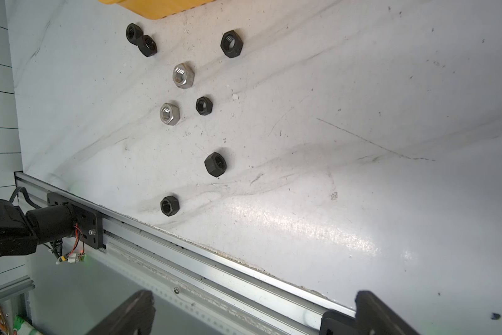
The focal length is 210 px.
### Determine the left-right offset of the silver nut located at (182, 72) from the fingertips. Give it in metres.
0.092 to the left

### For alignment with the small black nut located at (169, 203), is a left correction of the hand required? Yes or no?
yes

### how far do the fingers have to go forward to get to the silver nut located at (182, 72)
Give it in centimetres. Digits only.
22.6

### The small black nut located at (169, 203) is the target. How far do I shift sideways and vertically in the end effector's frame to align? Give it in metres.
0.123 to the left / 0.070 down

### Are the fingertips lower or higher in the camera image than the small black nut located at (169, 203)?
lower

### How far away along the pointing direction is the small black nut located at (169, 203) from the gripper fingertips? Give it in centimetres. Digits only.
19.0

